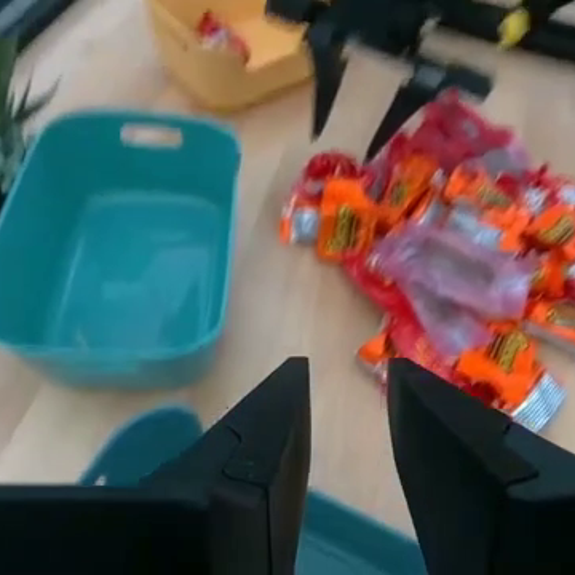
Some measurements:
A grasp on the orange wrapper located at (345, 233) requires a jaw opening of about 0.046 m.
Looking through the camera, the orange wrapper located at (345, 233) is about 0.423 m away.
